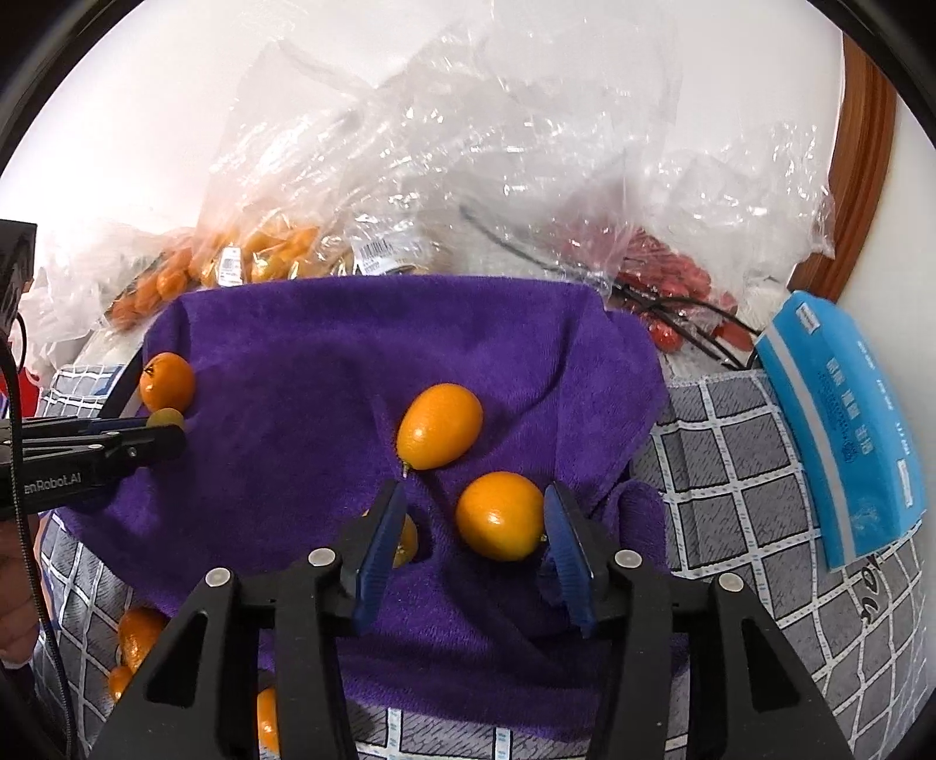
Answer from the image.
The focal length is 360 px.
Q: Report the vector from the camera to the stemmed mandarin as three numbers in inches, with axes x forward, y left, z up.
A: (6.4, 7.5, 0.4)
